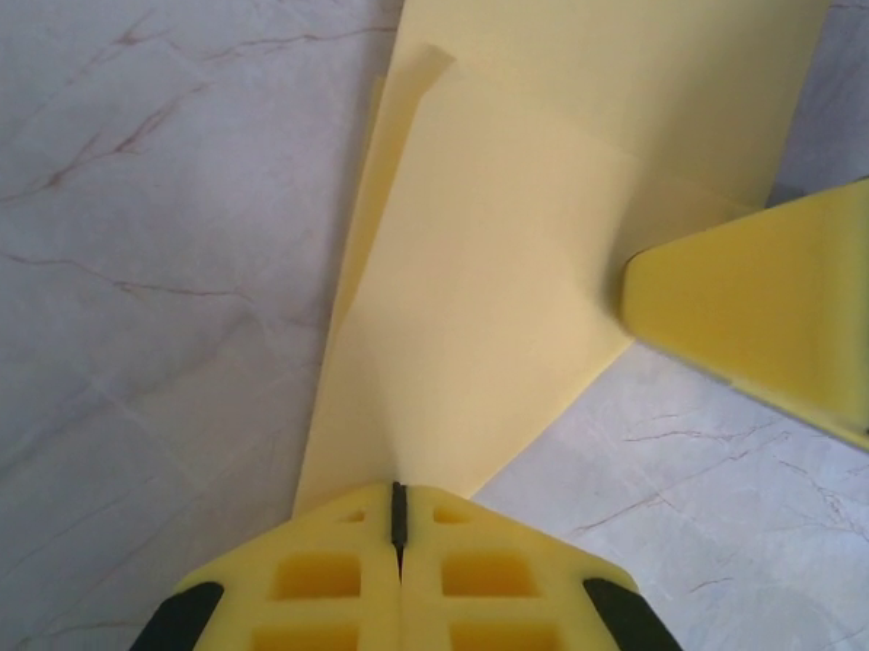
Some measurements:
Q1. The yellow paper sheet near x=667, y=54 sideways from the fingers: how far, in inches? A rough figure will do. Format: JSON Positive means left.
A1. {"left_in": -2}

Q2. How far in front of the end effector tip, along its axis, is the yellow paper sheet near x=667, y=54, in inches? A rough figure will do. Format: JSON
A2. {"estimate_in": 2}

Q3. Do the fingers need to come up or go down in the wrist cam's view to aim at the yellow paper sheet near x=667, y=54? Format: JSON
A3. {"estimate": "up"}

